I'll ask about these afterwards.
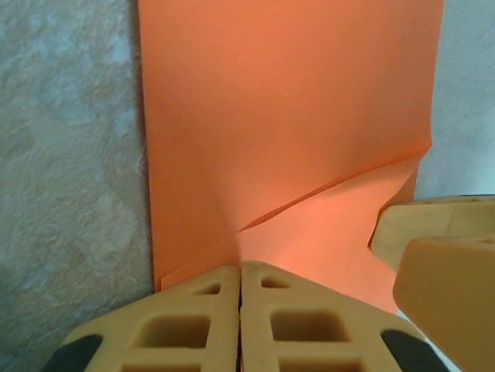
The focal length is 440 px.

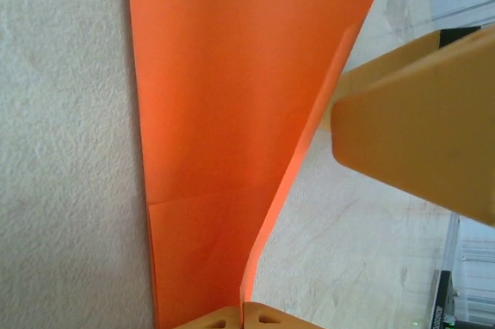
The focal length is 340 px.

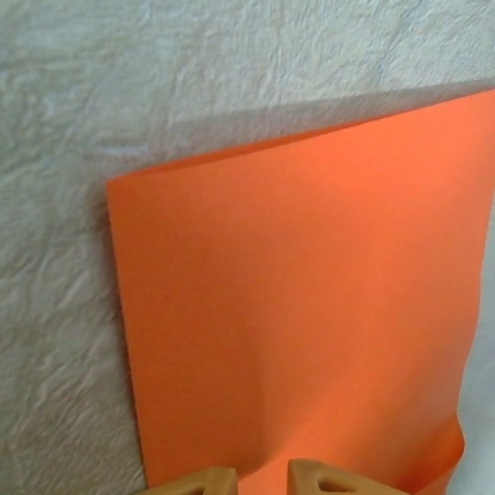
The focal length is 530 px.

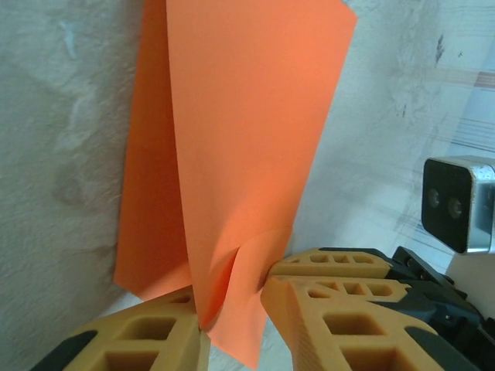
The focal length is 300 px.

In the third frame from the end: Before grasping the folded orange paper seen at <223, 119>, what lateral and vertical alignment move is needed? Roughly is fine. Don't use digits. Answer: left five millimetres / up fifty millimetres
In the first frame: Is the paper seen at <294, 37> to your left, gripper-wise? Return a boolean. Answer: false
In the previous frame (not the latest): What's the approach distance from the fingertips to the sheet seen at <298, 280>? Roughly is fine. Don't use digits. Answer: ten millimetres
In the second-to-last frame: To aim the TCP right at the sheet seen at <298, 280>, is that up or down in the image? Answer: up
